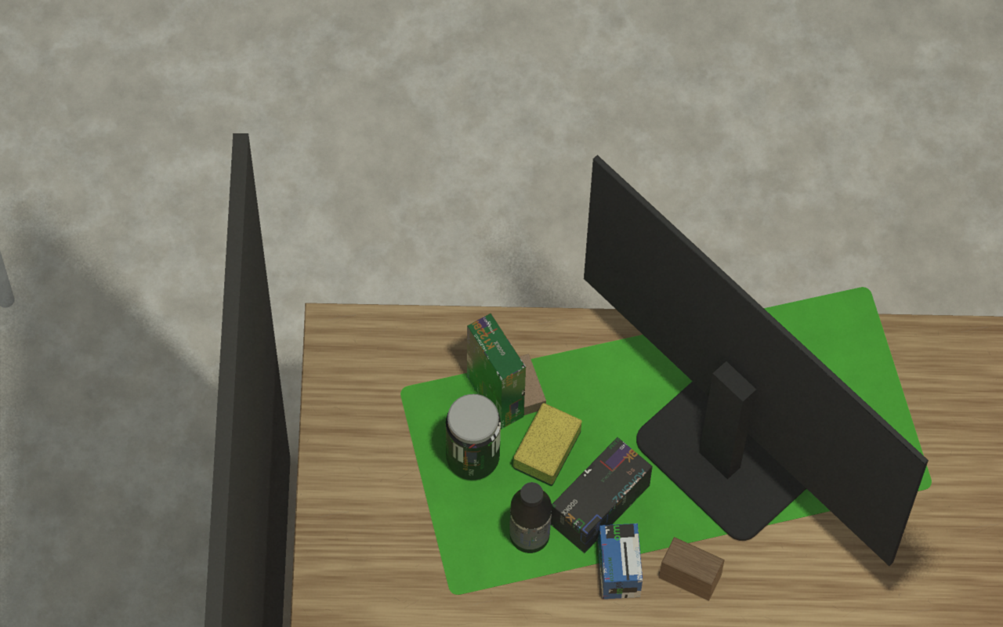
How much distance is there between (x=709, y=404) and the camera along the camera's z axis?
4.281 meters

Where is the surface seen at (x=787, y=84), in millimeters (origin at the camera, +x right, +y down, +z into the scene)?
(476, -382, 5385)

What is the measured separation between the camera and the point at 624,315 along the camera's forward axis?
4.388 meters

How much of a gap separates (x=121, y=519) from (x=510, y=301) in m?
0.718

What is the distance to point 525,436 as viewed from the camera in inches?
173.77

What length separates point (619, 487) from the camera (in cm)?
434.8

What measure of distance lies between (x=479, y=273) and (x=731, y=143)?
0.482 m

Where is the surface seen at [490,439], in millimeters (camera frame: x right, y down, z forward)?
(-15, 168, 4321)

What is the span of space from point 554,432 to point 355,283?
88.9 centimetres

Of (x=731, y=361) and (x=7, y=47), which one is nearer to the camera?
(x=731, y=361)

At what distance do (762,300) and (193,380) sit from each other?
3.037ft

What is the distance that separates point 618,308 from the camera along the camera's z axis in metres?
4.386

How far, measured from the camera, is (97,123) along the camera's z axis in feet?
17.522

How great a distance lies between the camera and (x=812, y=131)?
534.8cm

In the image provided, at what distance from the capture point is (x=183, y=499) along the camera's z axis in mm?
5062

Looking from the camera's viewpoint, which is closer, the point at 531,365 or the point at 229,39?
the point at 531,365

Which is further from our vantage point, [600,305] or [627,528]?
[600,305]
